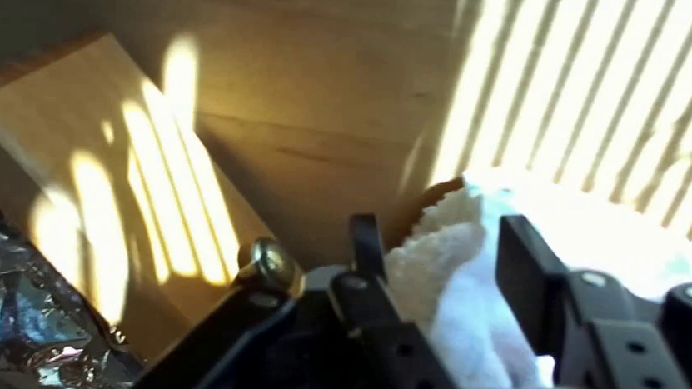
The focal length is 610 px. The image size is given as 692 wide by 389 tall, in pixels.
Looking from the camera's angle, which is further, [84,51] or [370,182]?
[370,182]

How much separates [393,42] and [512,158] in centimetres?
7.2

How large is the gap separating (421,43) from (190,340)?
0.523ft

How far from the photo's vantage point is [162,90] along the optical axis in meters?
0.242

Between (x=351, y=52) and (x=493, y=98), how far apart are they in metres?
0.060

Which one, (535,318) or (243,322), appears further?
(535,318)

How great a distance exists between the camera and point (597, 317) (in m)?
0.110

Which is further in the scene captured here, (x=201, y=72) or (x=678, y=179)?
(x=678, y=179)

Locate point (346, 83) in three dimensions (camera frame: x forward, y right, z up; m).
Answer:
(0.241, 0.000, 0.044)

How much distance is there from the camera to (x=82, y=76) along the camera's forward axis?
0.628ft

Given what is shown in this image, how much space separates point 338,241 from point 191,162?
0.260ft

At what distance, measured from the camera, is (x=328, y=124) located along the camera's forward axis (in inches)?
9.82

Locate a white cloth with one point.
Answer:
[462,326]

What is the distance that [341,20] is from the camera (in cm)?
22.8

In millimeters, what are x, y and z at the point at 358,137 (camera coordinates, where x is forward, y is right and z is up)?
(253, 5, 24)

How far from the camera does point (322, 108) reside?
0.246 m

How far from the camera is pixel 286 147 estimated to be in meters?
0.255

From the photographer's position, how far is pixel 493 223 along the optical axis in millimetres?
215
